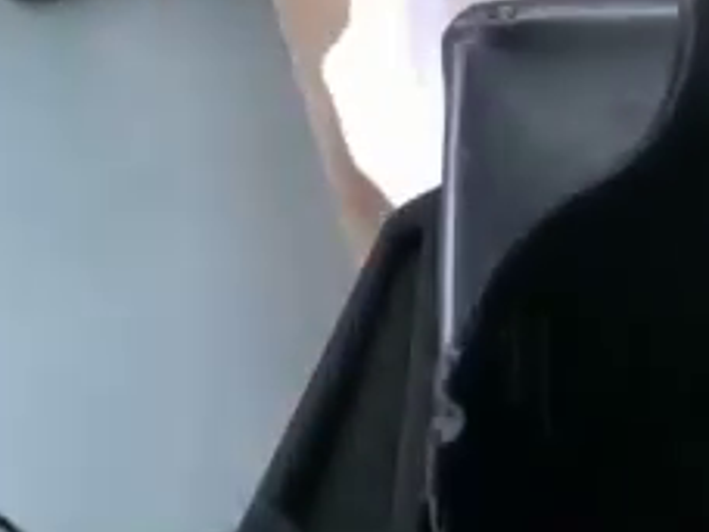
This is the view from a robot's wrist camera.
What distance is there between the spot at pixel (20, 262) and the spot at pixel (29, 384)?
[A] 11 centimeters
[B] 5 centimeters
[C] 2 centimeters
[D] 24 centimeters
[D]
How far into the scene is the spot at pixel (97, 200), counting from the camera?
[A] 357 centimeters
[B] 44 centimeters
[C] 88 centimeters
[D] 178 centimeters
[D]
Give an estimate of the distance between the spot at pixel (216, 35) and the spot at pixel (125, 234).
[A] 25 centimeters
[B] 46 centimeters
[B]
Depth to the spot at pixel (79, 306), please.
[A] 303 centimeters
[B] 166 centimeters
[B]
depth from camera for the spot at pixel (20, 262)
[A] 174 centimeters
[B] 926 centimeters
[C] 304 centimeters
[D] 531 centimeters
[A]
